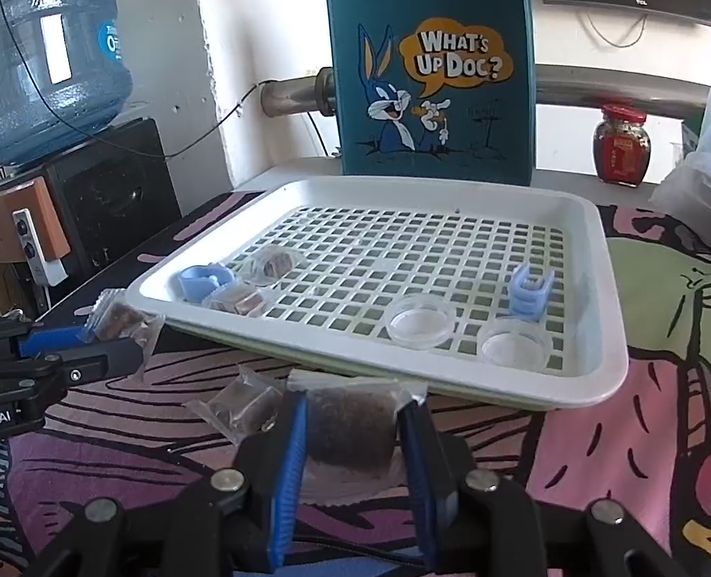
Measure how far pixel [543, 247] and the black dispenser at [105, 191] are from each other. (in m)
Answer:
0.508 meters.
Can you tell me which is farther away, pixel [185, 418] or the black dispenser at [105, 191]?
Answer:
The black dispenser at [105, 191].
If I'm looking through this camera, how far away is pixel [131, 159] in m?
Answer:
0.512 meters.
